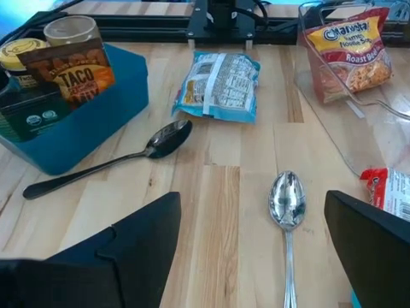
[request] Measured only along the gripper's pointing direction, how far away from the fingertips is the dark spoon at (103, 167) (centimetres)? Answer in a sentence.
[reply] Along the tool axis, the dark spoon at (103, 167) sits beyond the tool tip by 21 centimetres.
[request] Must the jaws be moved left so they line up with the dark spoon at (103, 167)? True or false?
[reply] true
